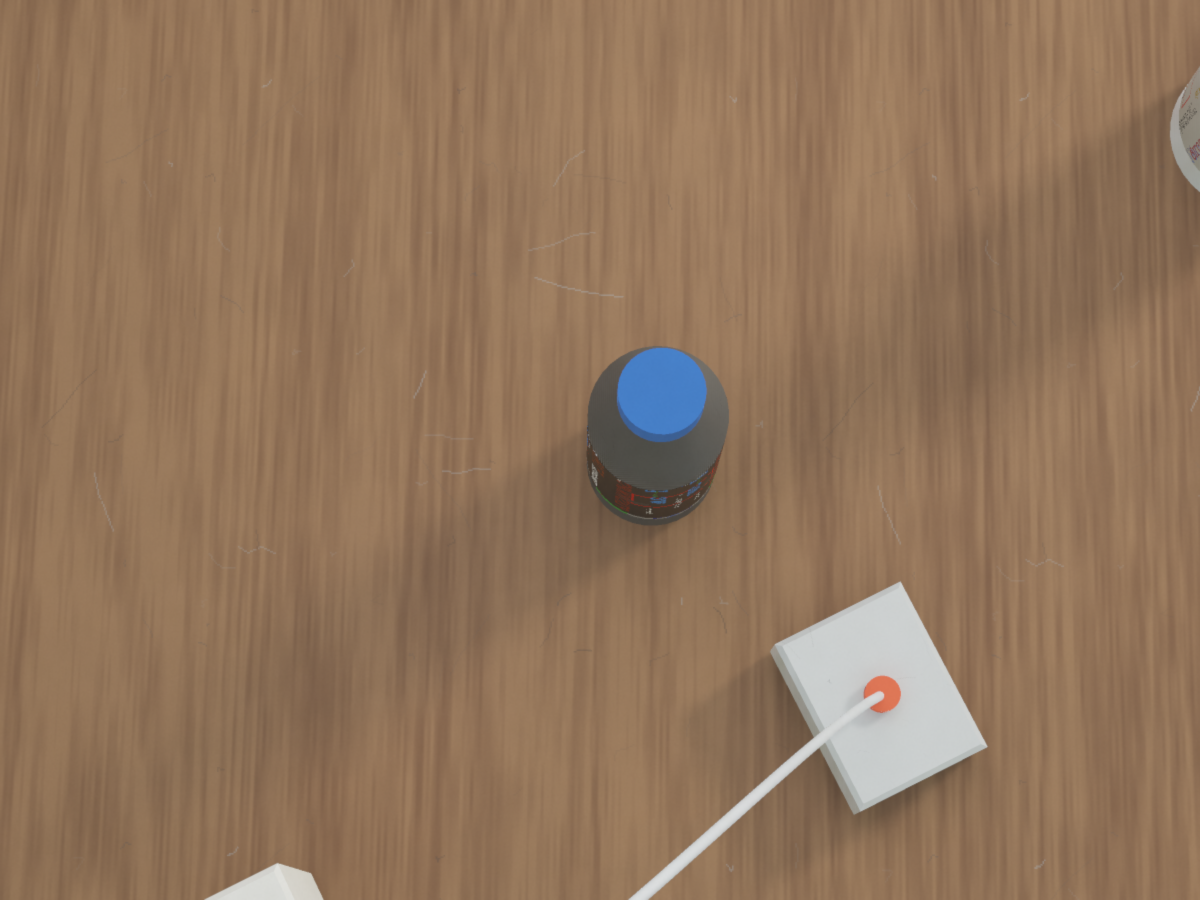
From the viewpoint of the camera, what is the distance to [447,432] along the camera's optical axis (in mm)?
960

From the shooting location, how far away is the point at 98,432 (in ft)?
3.144

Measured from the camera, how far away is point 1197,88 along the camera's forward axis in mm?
943

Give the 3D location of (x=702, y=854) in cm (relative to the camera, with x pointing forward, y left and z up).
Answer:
(92.8, -3.8, -15.1)

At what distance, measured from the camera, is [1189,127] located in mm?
957

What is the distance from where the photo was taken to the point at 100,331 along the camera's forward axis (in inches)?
38.05

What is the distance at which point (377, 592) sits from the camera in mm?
947

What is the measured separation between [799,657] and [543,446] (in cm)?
13.0

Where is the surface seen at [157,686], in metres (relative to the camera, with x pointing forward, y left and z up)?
(0.939, 0.168, -0.090)

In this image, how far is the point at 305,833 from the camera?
0.929 meters

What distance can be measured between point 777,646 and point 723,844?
3.08 inches

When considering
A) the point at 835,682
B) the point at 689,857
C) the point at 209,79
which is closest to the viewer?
the point at 689,857

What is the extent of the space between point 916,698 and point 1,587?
1.144 feet

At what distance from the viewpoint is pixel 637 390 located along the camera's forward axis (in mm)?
837

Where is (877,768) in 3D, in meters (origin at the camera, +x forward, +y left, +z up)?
(0.909, -0.102, -0.117)

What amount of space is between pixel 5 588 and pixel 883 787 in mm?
340

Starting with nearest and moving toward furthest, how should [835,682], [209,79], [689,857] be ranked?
1. [689,857]
2. [835,682]
3. [209,79]

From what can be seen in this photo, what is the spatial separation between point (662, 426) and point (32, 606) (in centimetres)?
27.0

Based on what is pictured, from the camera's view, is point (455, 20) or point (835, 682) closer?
point (835, 682)

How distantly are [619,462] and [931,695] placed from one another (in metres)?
0.152

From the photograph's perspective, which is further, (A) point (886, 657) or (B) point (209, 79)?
(B) point (209, 79)

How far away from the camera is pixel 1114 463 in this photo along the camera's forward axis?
960 mm

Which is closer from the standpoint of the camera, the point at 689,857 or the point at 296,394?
the point at 689,857
